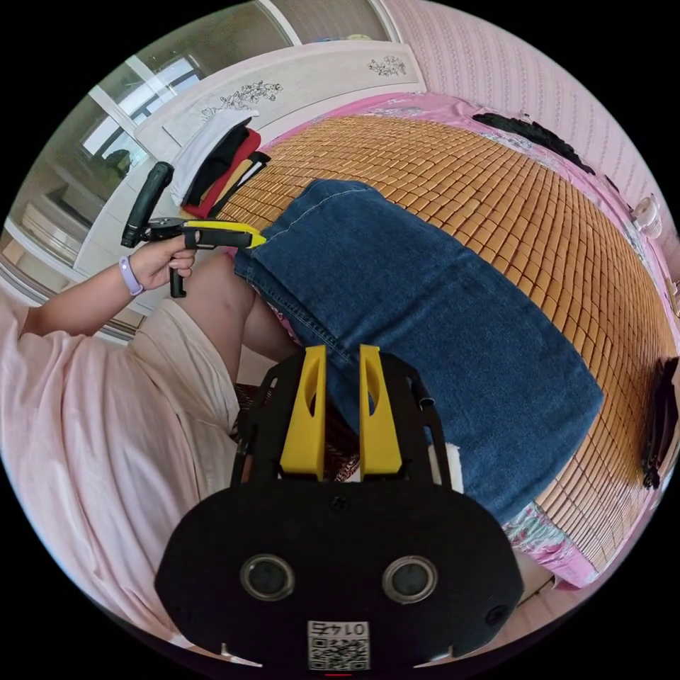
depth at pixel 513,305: 19.6 cm
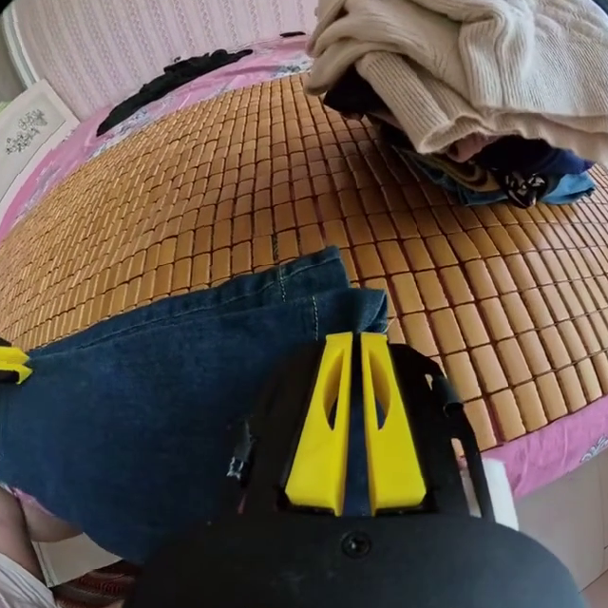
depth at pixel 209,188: 35.7 cm
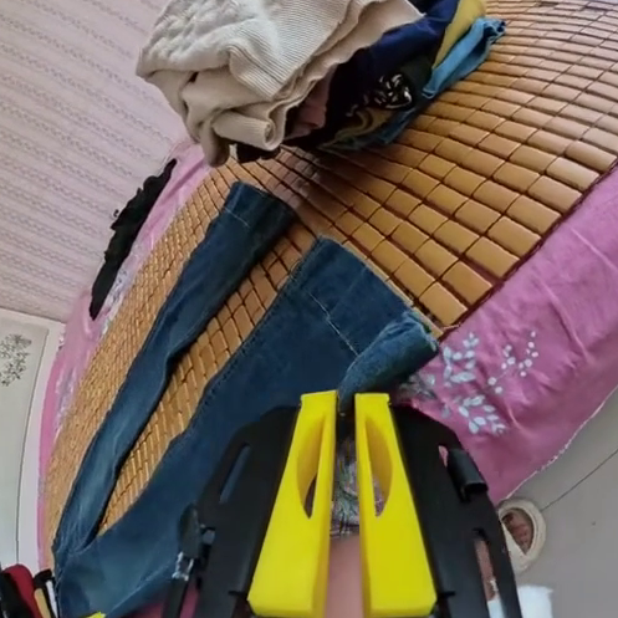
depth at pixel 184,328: 54.8 cm
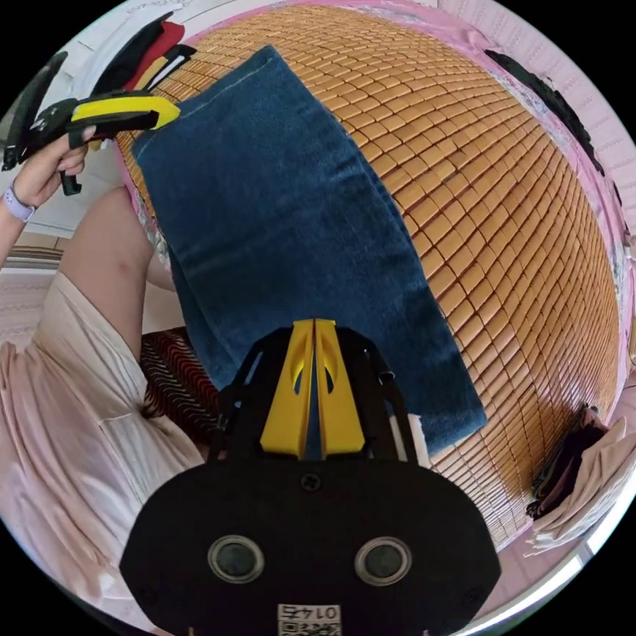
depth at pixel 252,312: 20.6 cm
